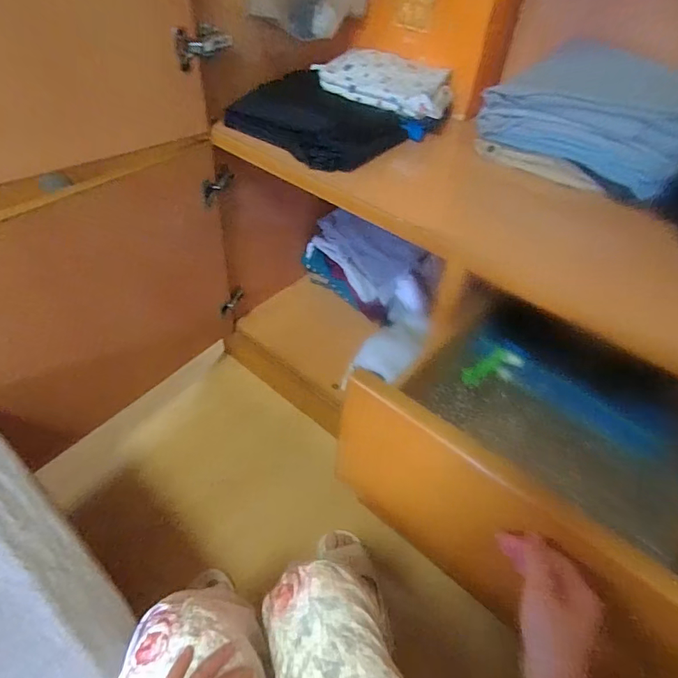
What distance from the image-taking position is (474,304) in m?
0.766

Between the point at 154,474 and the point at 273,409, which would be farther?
the point at 273,409

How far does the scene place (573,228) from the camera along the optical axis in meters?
0.857

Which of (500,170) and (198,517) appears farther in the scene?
(198,517)

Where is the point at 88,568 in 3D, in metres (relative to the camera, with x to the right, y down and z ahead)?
(-0.321, 0.294, 0.568)

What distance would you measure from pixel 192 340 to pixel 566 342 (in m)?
0.828

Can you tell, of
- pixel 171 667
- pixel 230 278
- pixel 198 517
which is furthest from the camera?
pixel 230 278

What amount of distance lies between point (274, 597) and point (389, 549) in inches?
22.00

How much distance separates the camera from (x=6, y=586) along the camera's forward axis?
535 millimetres

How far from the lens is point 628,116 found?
0.638 meters

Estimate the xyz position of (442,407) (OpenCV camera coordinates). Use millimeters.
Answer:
(166, 110, 713)

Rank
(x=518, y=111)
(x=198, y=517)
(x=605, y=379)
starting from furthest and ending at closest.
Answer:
1. (x=198, y=517)
2. (x=518, y=111)
3. (x=605, y=379)

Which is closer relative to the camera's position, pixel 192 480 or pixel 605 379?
pixel 605 379

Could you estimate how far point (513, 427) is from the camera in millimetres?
685

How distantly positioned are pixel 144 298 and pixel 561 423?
853 mm

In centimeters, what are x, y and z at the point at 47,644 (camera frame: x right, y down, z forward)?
(-32.7, 34.4, 49.9)

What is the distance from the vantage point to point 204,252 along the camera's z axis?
3.386ft

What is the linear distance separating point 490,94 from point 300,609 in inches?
31.70

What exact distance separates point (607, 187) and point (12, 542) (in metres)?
0.994

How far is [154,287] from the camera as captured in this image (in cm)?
98.8

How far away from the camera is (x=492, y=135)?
2.527ft

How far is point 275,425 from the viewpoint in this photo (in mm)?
1117

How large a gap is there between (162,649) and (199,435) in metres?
0.684
